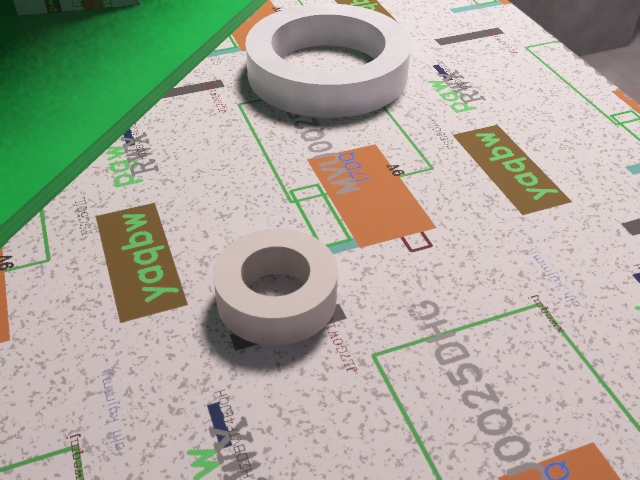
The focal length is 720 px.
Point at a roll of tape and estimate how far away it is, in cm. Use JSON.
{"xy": [276, 312], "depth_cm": 31.2}
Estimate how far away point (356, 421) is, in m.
0.295
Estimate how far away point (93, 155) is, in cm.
41.9
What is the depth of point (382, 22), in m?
0.497
